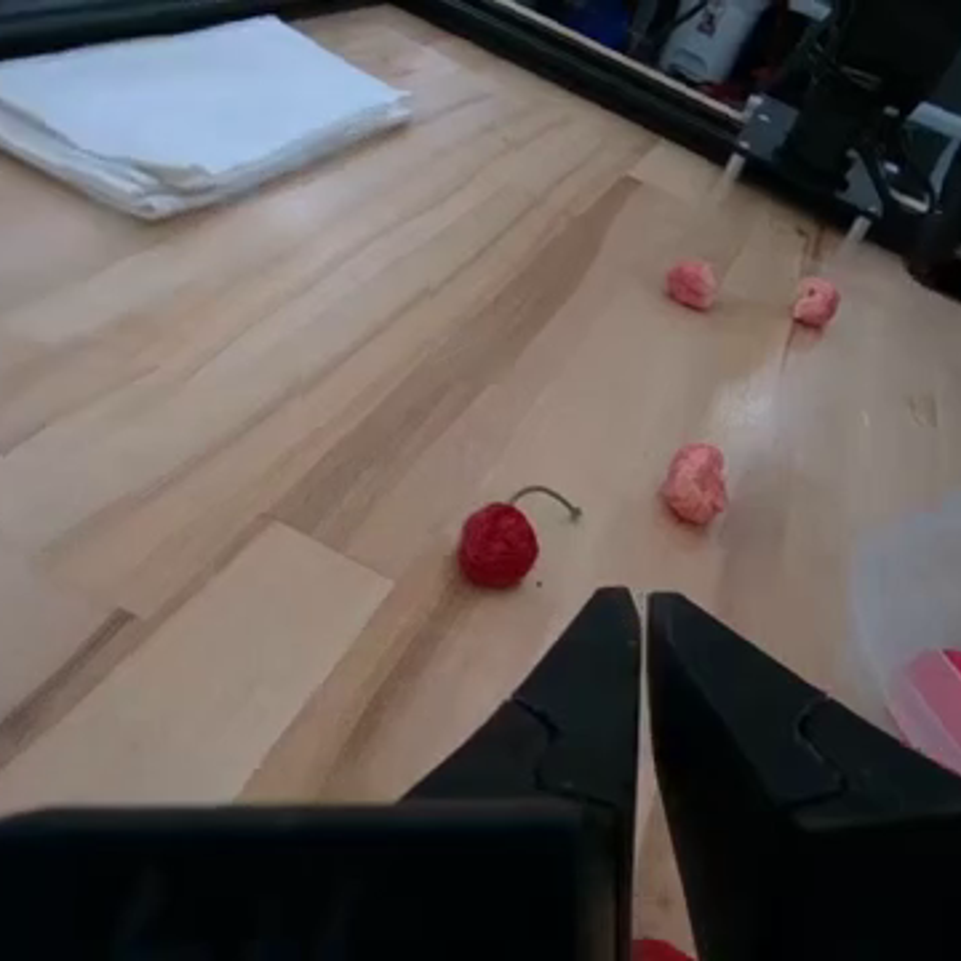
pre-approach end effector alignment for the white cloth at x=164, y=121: Left: 19.6cm, up: 8.0cm
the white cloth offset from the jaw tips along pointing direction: 33.4cm
